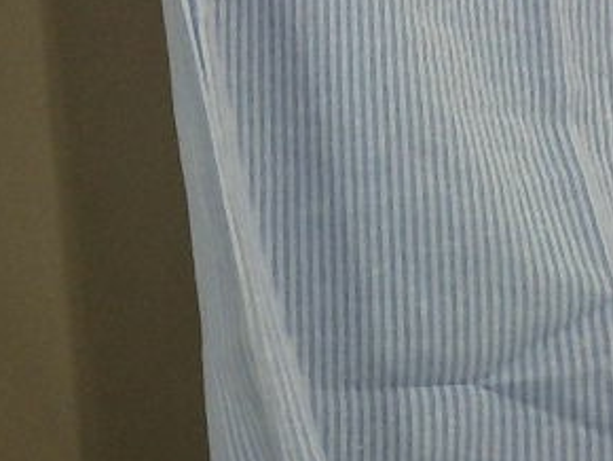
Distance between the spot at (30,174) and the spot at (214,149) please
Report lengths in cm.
about 4.1 cm
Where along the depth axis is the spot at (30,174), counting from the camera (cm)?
about 21.6 cm
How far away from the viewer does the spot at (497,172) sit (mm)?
about 235 mm
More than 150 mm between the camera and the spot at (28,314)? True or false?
true
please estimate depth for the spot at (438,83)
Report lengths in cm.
about 23.9 cm
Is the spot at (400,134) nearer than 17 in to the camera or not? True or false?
true
